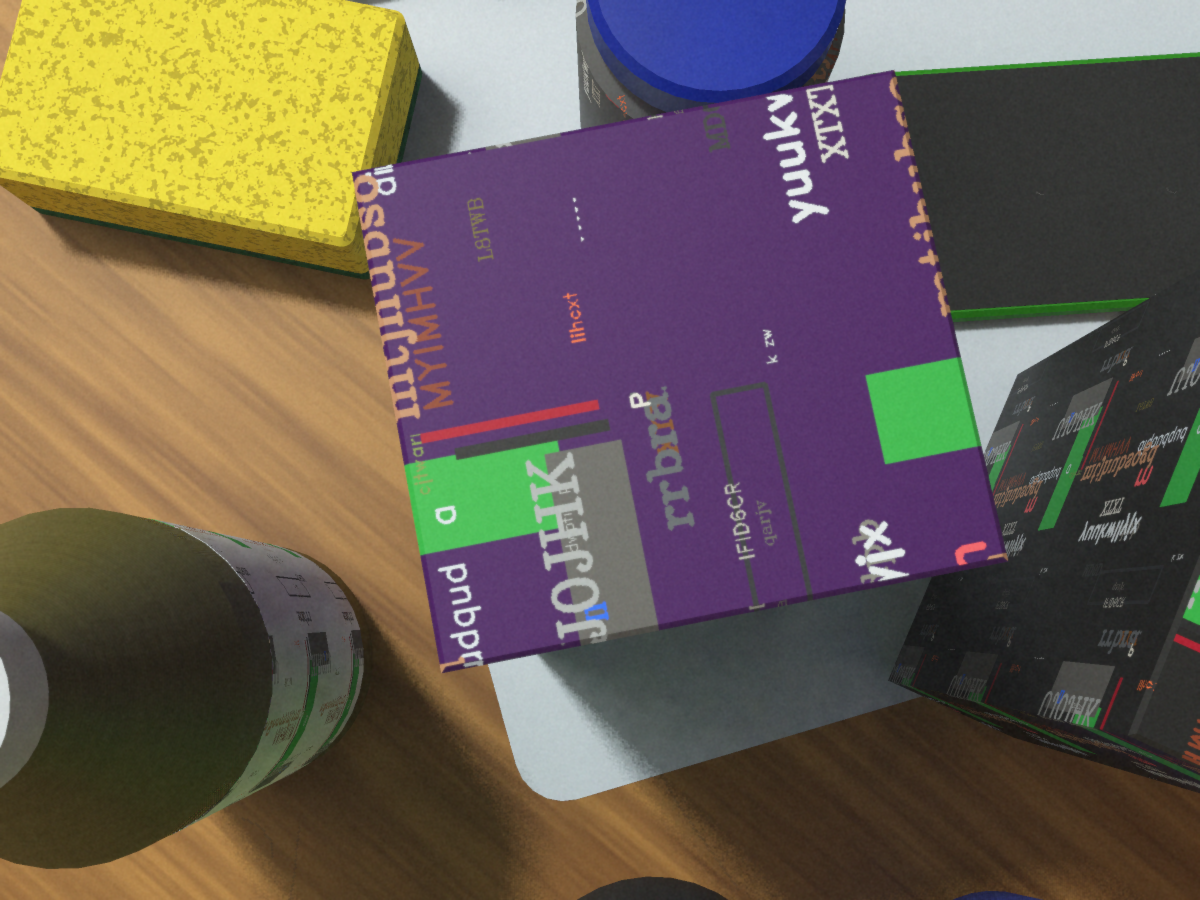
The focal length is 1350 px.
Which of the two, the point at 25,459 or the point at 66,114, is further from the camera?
the point at 25,459

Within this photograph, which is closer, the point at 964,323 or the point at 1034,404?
the point at 1034,404

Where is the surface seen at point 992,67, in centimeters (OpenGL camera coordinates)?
(11.3, 11.0, -38.7)

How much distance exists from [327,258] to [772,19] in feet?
0.461

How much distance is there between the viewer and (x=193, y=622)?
0.765ft

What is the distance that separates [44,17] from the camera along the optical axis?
14.07 inches

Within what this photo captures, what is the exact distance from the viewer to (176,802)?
234 mm

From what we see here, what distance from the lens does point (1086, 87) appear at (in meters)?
0.385

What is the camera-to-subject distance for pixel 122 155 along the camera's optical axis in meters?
0.353

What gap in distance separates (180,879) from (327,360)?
148 millimetres

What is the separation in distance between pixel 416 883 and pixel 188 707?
15.9cm

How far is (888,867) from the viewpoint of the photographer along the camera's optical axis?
36.7 cm

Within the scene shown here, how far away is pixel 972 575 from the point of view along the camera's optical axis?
333 millimetres

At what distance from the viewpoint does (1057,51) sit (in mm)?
395

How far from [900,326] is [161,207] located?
0.774ft

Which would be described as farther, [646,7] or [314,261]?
[314,261]

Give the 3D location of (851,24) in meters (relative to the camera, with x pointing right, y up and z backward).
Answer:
(0.074, 0.125, -0.396)
